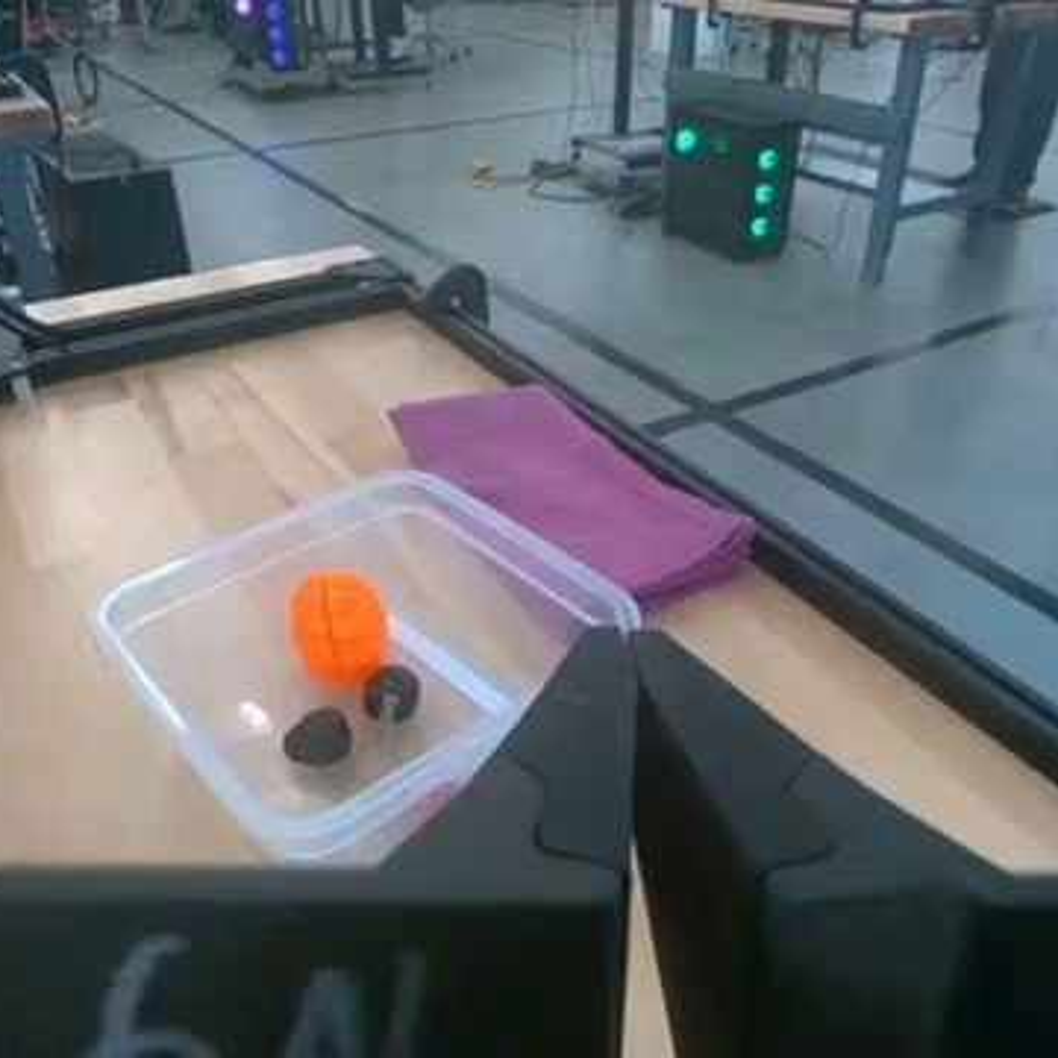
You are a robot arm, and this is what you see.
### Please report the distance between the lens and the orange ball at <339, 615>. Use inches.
about 16.3 in

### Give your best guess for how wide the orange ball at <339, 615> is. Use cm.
about 4.1 cm

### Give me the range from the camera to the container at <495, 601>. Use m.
about 0.451 m

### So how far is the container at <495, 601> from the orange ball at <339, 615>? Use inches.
about 3.0 in

